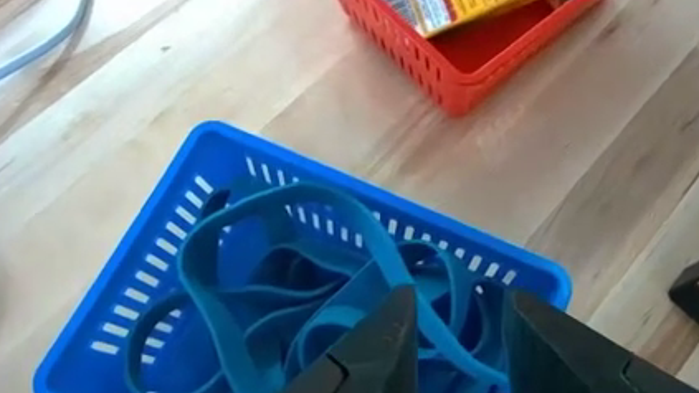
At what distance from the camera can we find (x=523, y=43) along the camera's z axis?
0.710ft

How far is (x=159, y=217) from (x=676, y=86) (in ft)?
0.847

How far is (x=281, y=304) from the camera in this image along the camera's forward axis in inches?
8.37

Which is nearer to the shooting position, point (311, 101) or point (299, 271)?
point (299, 271)

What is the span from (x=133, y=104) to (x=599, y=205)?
9.29 inches

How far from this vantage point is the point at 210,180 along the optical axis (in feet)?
0.718

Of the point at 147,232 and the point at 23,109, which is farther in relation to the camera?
the point at 23,109

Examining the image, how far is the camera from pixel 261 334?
0.207m

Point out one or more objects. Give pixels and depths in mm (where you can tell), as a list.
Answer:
- blue basket [124,283]: 199 mm
- blue band [309,279]

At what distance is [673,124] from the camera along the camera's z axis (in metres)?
0.259

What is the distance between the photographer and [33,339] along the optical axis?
24.3 cm

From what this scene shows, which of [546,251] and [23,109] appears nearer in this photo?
[546,251]

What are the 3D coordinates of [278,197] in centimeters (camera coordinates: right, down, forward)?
(-2.6, 0.1, 20.8)

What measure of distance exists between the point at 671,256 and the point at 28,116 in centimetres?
32.0

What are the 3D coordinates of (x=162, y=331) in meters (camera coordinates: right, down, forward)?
(-0.076, 0.056, 0.227)

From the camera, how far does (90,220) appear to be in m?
0.262

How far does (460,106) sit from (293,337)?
0.422ft

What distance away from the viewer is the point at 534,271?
182mm
